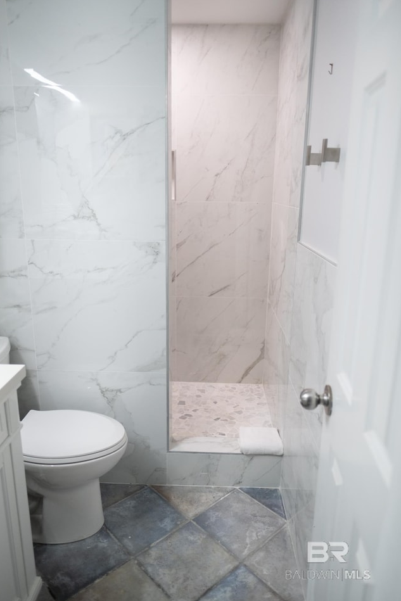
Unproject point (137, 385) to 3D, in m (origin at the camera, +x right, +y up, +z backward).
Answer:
(-0.31, -0.42, -2.12)

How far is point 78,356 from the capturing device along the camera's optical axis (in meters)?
2.10

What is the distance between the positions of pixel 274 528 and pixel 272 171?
1998 mm

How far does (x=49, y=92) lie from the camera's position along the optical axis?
1832mm

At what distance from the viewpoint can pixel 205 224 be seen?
111 inches

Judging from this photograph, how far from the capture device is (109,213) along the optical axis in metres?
1.94

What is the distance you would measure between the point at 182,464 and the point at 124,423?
0.36m

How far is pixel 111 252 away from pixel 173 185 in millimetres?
913

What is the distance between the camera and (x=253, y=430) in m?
2.25

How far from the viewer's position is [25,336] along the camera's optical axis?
2098mm

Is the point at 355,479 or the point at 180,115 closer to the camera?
the point at 355,479

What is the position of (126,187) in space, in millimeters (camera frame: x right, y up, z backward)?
(-328, 502, -1910)

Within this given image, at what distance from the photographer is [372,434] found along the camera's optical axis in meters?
0.74

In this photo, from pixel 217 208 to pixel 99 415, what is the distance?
4.92ft

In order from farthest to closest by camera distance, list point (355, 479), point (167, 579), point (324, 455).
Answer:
1. point (167, 579)
2. point (324, 455)
3. point (355, 479)

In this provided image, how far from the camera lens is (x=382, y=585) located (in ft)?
2.19

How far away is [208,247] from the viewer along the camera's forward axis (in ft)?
9.37

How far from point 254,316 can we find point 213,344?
351 mm

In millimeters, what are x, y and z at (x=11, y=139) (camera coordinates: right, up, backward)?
(-827, 707, -1887)

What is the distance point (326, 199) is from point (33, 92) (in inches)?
52.0

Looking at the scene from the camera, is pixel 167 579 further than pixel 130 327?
No

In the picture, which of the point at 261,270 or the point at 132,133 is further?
the point at 261,270

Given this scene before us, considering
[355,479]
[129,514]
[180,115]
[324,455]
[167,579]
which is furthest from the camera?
[180,115]
